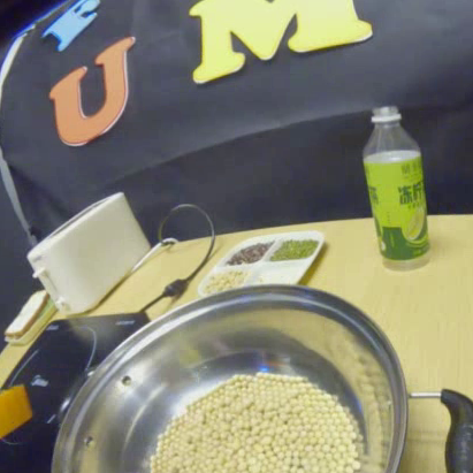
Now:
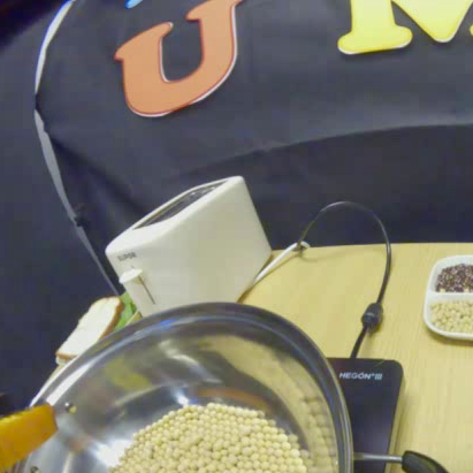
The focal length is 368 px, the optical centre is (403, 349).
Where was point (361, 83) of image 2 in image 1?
[212, 104]
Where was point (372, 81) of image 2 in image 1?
[219, 101]
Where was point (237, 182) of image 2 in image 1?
[118, 197]
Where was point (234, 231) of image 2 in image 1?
[114, 236]
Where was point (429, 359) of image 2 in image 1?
hidden
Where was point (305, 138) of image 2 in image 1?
[176, 155]
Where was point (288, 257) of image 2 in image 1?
[159, 250]
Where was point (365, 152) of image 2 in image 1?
[216, 160]
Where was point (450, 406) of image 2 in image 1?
hidden
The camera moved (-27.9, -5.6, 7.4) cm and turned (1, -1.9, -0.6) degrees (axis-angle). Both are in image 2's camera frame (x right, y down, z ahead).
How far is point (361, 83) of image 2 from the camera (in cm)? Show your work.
Same point in image 1: (212, 104)
Lens distortion: too large to triangulate
Depth: about 41.4 cm
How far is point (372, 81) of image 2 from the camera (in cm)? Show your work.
Same point in image 1: (219, 101)
Lens distortion: too large to triangulate
Depth: about 41.2 cm
